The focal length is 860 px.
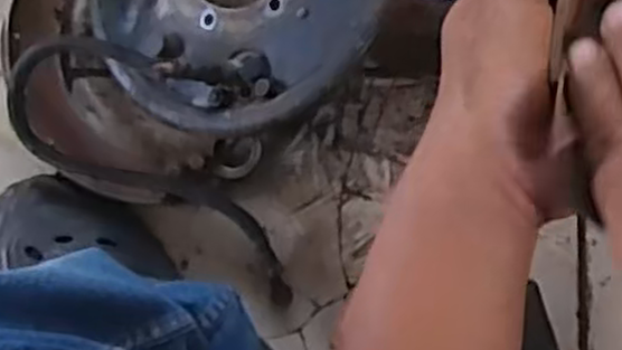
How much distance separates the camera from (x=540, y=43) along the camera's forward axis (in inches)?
11.55

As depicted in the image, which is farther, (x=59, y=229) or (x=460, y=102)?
(x=59, y=229)

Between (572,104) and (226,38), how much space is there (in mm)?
393

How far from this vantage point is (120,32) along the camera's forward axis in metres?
0.675

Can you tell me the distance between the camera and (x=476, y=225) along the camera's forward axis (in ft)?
0.968

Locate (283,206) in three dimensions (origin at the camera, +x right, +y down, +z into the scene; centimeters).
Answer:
(-2.0, 2.4, 68.0)

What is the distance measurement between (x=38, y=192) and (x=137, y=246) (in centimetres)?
8.2

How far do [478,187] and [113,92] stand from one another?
18.17 inches

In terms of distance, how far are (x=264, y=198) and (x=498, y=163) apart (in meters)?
0.393

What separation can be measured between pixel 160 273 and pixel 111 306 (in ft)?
0.702

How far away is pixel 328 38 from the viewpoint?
0.595m

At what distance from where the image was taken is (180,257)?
0.686 metres

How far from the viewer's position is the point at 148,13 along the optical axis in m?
0.679

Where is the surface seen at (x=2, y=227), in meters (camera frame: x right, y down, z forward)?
(-0.223, 0.037, 0.657)

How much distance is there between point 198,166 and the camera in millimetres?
660

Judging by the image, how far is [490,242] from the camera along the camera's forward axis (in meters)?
0.296

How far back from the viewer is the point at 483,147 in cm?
29.2

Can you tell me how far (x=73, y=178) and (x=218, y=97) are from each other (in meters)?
0.132

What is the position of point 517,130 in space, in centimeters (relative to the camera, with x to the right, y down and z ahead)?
(7.2, -1.6, 29.2)
